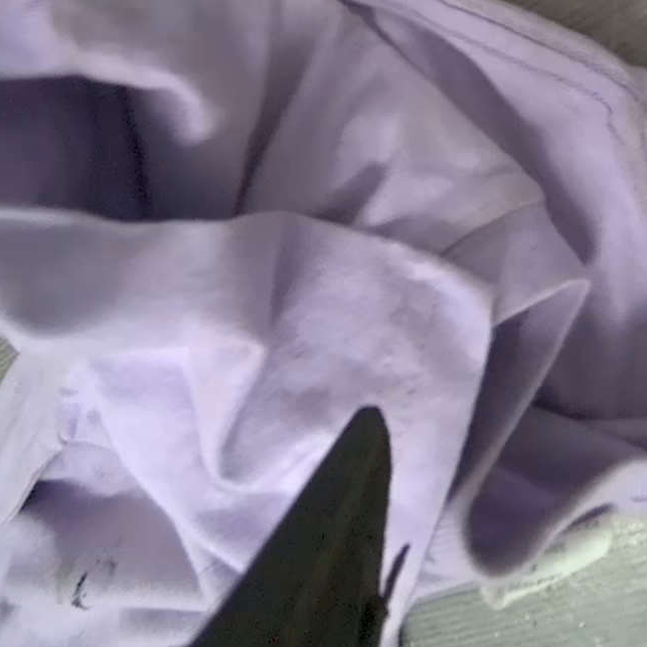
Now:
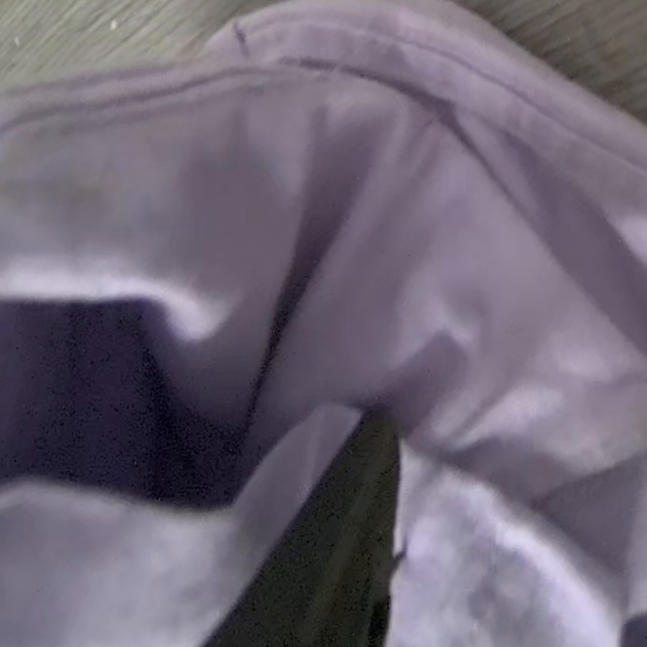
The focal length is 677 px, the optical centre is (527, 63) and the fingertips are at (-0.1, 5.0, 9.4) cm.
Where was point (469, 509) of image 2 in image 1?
[389, 259]
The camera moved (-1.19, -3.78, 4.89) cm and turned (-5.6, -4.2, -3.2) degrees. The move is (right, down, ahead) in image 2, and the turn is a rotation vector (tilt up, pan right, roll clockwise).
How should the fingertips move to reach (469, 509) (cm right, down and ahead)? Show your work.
In image 1: (389, 259)
Lens distortion: small
Corrected for the turn = (389, 259) rotated by (5.6, 4.2, 3.2) degrees = (434, 181)
Shift in y = 181 - 509 = -328 px
Pixels from centre = 181 - 63 = 118 px
Depth = (focal length * move down - pixels from centre * move ahead) / shift = (677 * (-3.78) - 118 * 4.89) / (-328) = (-2559.06 - 577.02) / (-328) = -3136.08 / (-328) = 9.6 cm
Right of the camera: about -0.8 cm
Down from the camera: about 5.9 cm
Offset = (right, down, depth) - fingertips = (-0.8, 5.9, 9.6) - (-0.1, 5.0, 9.4) = (-0.7, 0.9, 0.2) cm
Between the fingers? yes
